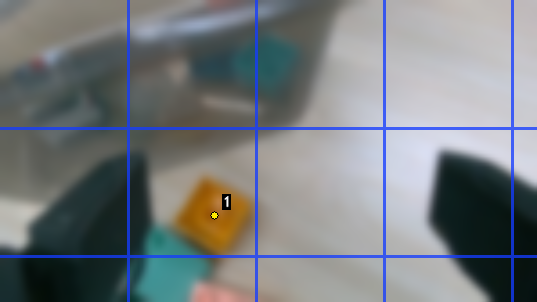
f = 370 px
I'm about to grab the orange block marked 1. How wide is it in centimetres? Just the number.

3.3

